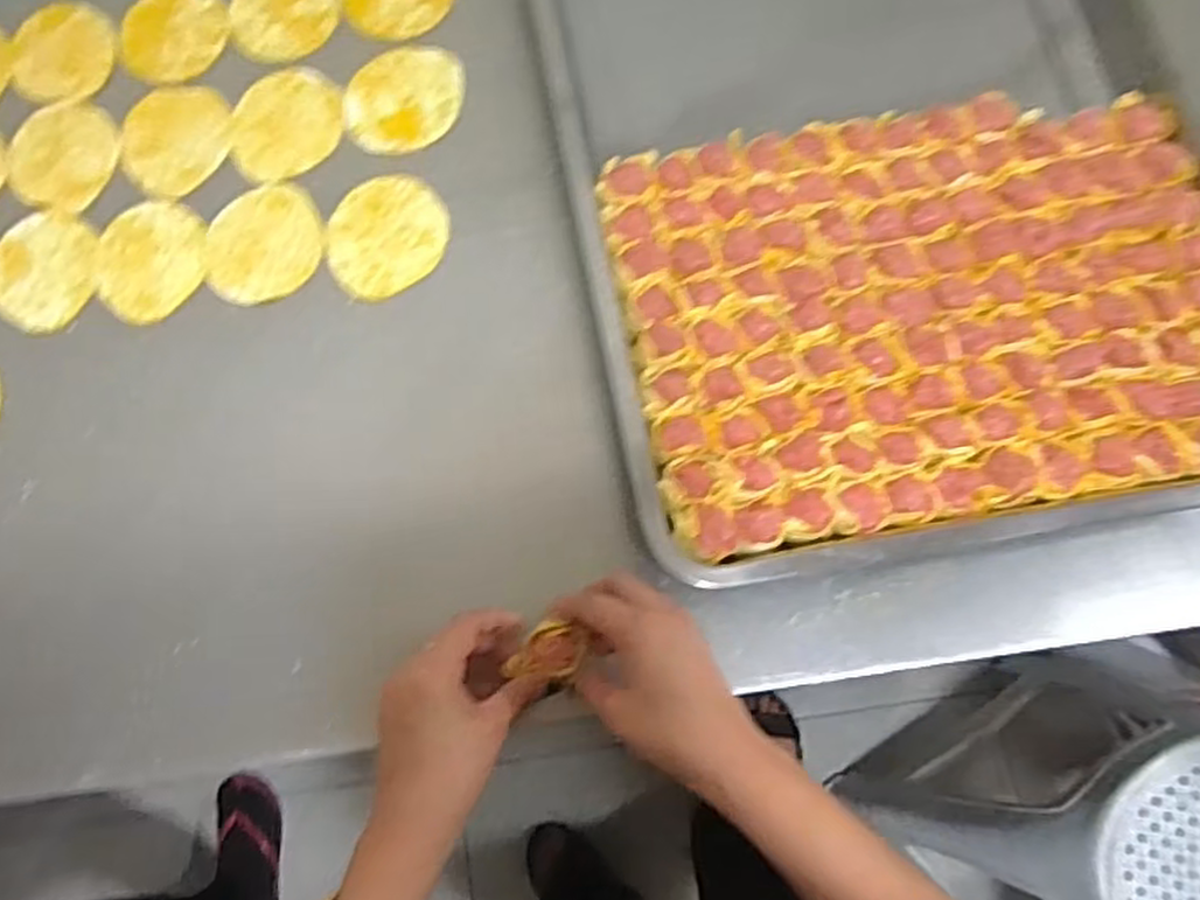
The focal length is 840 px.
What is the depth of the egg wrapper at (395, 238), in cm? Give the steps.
Opposite edges: (385, 175), (385, 300)
Physical span ≈ 8.6 cm
Span in the image = 300 - 175 = 125 px
Distance = focal length · physical span / span in the image = 840 · 8.6 / 125 = 57.8 cm
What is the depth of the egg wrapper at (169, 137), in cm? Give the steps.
Opposite edges: (177, 86), (177, 201)
Physical span ≈ 8.2 cm
Span in the image = 201 - 86 = 115 px
Distance = focal length · physical span / span in the image = 840 · 8.2 / 115 = 59.9 cm
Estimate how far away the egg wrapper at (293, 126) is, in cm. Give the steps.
Opposite edges: (287, 68), (286, 181)
Physical span ≈ 8.1 cm
Span in the image = √((287 - 286)² + (181 - 68)²) = 113 px
Distance = focal length · physical span / span in the image = 840 · 8.1 / 113 = 60.2 cm
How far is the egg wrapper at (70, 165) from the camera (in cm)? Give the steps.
Opposite edges: (65, 104), (65, 213)
Physical span ≈ 8.0 cm
Span in the image = 213 - 104 = 109 px
Distance = focal length · physical span / span in the image = 840 · 8.0 / 109 = 61.7 cm
